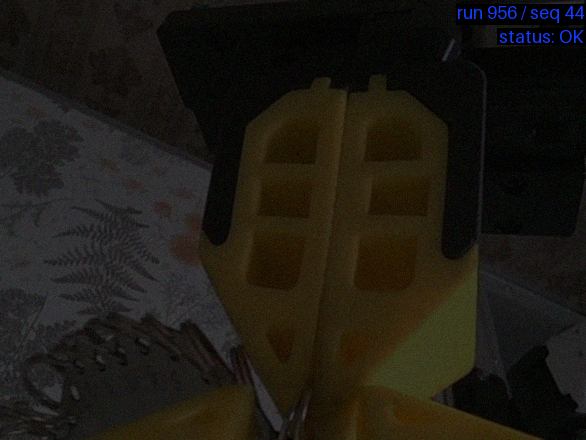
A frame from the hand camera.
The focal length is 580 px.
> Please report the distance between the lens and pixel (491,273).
82.4 centimetres
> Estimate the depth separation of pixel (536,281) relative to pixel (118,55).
17.2 centimetres
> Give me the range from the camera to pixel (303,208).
11.1 centimetres
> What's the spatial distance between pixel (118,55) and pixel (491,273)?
57.7 centimetres
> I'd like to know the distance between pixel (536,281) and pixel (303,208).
84.2 centimetres
